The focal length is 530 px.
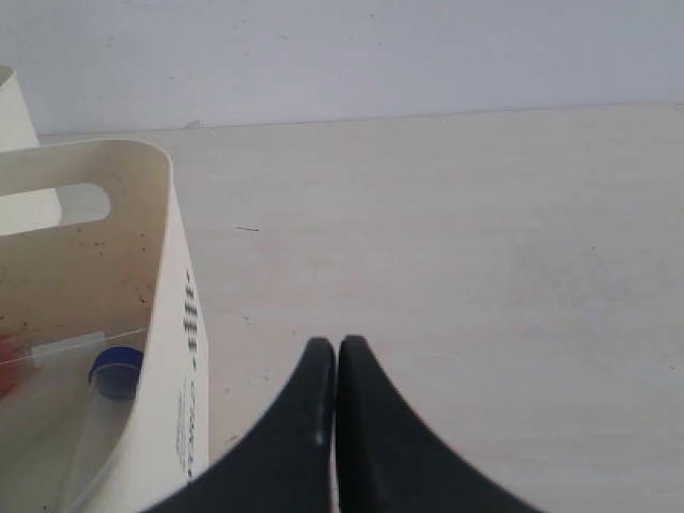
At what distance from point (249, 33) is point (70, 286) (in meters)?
0.362

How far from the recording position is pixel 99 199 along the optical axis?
0.544 meters

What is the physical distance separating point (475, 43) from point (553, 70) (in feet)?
0.316

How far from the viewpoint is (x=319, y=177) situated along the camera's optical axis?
54.9 centimetres

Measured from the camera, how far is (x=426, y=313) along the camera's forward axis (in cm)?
37.6

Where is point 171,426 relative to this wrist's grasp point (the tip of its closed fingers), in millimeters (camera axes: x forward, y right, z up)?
(82, -64, -41)

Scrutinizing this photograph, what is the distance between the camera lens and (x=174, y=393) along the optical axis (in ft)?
0.709

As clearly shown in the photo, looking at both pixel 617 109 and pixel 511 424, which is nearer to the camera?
pixel 511 424

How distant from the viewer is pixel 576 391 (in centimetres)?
31.4

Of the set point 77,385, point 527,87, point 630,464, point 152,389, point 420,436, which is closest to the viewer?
point 420,436

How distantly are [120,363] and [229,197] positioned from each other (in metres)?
0.226

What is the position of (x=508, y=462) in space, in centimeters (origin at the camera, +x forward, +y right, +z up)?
(28.1, 8.9, -12.0)

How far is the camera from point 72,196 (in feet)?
1.817

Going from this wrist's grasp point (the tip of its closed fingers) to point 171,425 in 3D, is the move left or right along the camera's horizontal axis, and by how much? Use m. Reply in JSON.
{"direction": "left", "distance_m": 0.064}

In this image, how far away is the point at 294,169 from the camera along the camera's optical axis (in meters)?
0.569

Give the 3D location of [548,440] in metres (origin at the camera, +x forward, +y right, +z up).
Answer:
(0.290, 0.114, -0.112)

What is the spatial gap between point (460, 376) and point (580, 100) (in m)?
0.435

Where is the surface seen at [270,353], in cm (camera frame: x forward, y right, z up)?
(35.7, -4.7, -8.0)

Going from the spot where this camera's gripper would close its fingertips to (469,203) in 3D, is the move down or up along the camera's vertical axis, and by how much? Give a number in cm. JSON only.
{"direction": "up", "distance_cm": 6.1}

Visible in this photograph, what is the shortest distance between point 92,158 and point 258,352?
0.526 ft

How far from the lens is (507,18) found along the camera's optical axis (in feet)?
1.868

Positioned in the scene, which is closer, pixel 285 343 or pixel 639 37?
pixel 285 343

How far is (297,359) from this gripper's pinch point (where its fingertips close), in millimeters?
237

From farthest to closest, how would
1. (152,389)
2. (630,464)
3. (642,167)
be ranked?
1. (642,167)
2. (630,464)
3. (152,389)

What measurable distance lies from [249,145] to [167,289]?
0.430 meters

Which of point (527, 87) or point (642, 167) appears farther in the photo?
point (527, 87)

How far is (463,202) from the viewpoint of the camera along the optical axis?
0.491 metres
